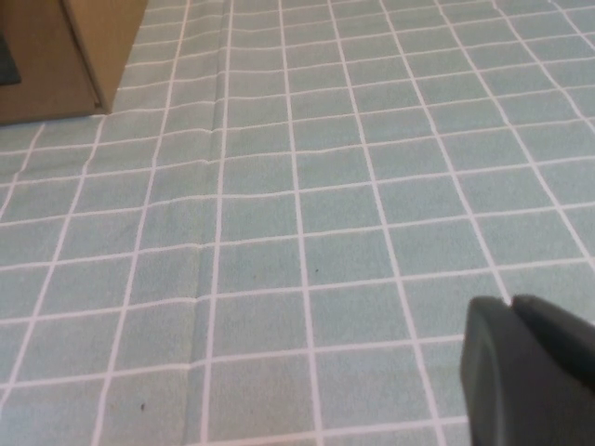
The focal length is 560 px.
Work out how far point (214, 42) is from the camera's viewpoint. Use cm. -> Around 49.2 cm.
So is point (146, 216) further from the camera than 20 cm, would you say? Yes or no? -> Yes.
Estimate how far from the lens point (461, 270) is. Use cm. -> Around 28.0 cm.
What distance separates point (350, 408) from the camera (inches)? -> Around 9.2 in.
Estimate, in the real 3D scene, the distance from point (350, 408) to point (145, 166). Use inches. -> Around 8.5 in.
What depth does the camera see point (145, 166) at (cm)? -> Around 37.2 cm.
